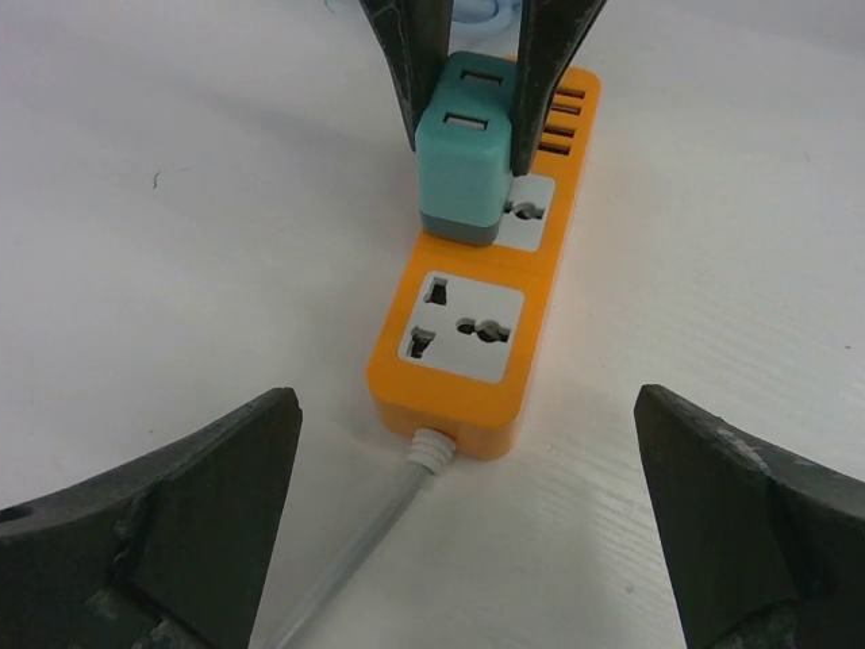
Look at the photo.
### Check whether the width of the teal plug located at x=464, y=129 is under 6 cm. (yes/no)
yes

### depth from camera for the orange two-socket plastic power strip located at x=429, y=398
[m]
approx. 0.174 m

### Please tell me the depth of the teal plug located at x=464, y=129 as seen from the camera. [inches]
approx. 6.4 in

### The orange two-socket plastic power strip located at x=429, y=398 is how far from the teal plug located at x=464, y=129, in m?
approx. 0.078 m

